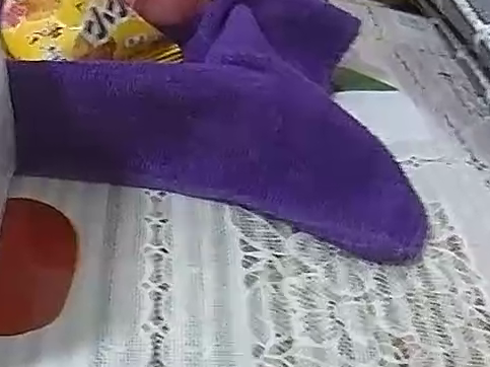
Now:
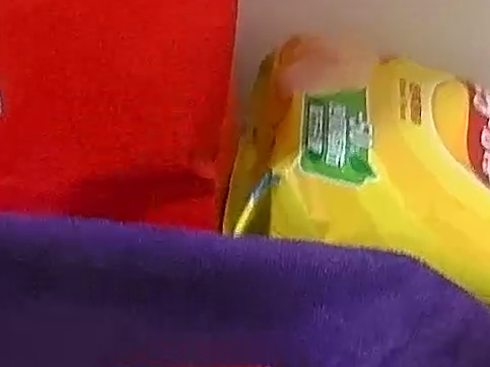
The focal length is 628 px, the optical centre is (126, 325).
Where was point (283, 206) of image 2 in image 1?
out of view
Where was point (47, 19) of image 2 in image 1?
out of view
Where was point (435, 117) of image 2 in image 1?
out of view
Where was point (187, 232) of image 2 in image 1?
out of view
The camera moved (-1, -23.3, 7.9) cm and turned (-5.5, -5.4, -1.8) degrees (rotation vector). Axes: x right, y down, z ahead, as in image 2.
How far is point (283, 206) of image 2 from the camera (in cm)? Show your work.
In image 1: out of view, so can't triangulate
Depth: about 20.6 cm
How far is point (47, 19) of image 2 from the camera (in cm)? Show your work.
In image 1: out of view, so can't triangulate
Depth: about 14.7 cm
